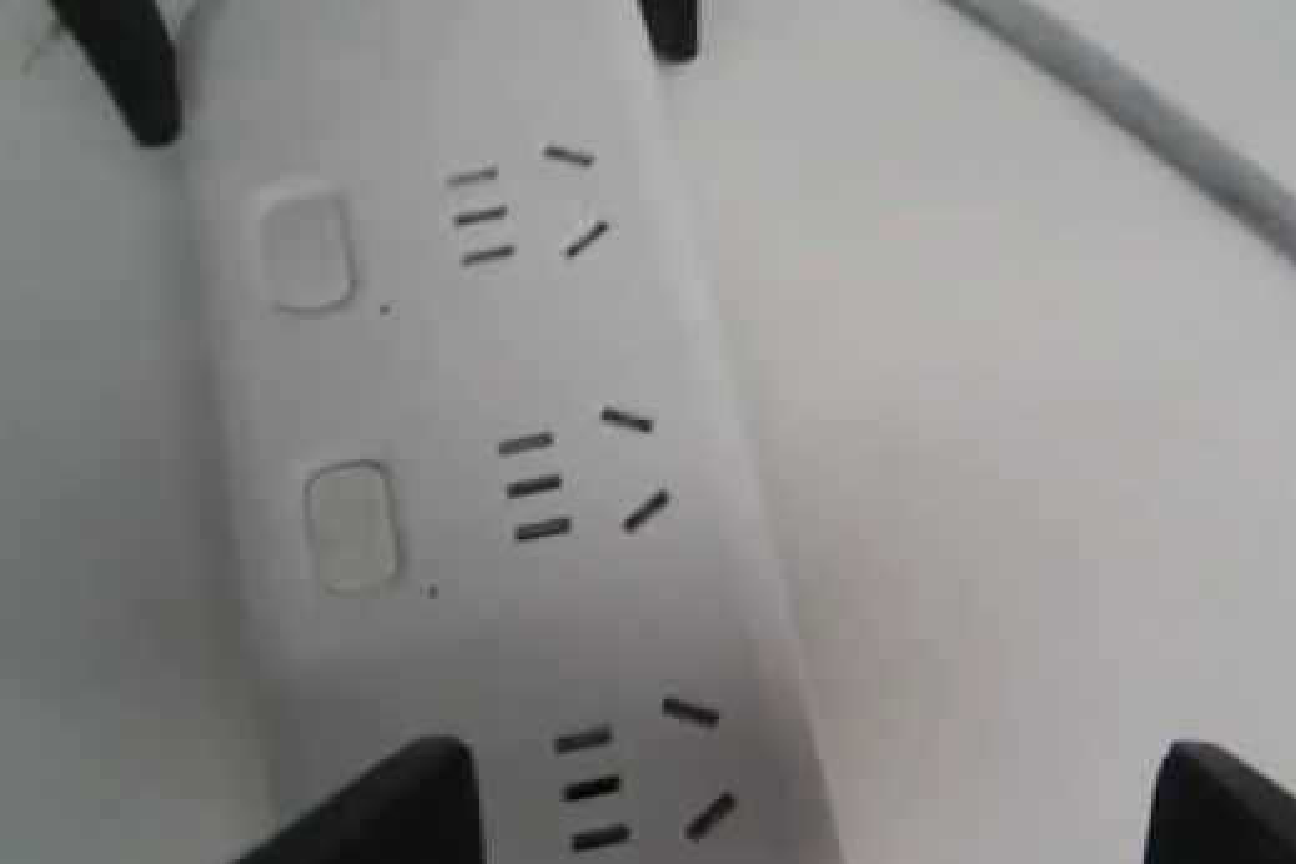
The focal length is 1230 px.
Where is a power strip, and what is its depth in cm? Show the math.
Position in the image: (503, 530)
Opposite edges: (260, 675), (767, 549)
Size in pixels = √((767 − 260)² + (675 − 549)²) = 522 px
Actual size ≈ 7.0 cm
Depth = focal length × actual size / size in pixels = 1230 × 7.0 / 522 = 16.5 cm
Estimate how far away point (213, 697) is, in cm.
18.8
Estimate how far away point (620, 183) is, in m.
0.18
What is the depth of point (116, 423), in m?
0.20
